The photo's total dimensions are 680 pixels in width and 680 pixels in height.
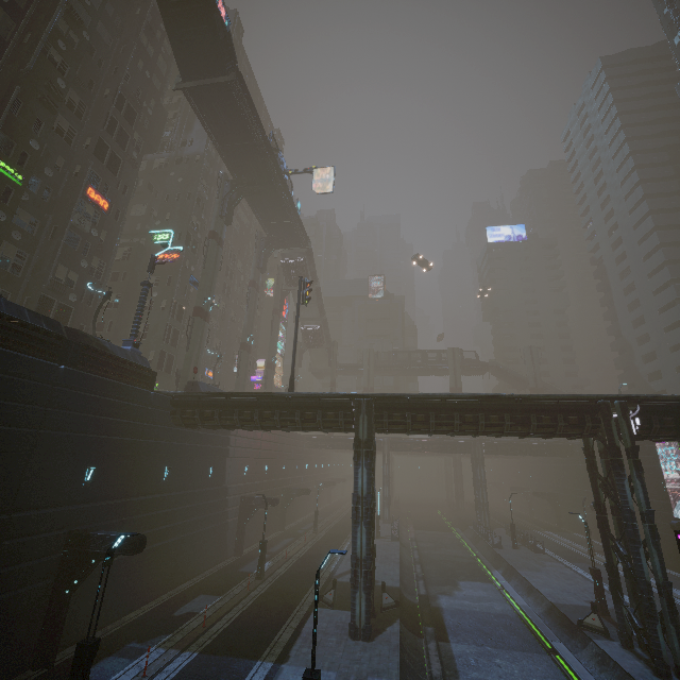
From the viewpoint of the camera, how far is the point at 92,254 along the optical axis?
28094 mm

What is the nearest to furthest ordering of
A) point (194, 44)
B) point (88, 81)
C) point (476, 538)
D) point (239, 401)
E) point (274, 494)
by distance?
point (239, 401)
point (194, 44)
point (88, 81)
point (274, 494)
point (476, 538)

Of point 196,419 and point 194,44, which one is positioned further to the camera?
point 194,44

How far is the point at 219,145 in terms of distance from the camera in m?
34.6

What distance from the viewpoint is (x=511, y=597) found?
80.7ft

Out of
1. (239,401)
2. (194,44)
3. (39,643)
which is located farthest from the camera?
(194,44)

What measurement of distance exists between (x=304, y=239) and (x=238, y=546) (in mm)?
38515

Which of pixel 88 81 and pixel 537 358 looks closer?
pixel 88 81

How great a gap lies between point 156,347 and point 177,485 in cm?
1727

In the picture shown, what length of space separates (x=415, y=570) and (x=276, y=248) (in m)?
42.2

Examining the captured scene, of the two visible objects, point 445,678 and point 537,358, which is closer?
point 445,678

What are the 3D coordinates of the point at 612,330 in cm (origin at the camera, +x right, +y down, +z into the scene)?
(4962, -164, 6191)

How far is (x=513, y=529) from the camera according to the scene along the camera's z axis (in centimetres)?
3762

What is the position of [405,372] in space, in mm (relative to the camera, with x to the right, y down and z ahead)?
(13573, 6731, 70625)

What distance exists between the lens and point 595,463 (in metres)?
19.9

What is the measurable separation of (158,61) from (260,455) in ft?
151

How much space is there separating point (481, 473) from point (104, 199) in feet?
182

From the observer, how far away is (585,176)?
2739 inches

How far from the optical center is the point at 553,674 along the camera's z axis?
16703 millimetres

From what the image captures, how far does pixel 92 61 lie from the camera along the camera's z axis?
99.0 ft

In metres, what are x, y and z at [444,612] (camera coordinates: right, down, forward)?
(7.14, 18.59, 23.19)

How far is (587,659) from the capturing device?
17.5 m

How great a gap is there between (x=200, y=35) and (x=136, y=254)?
22.1 meters
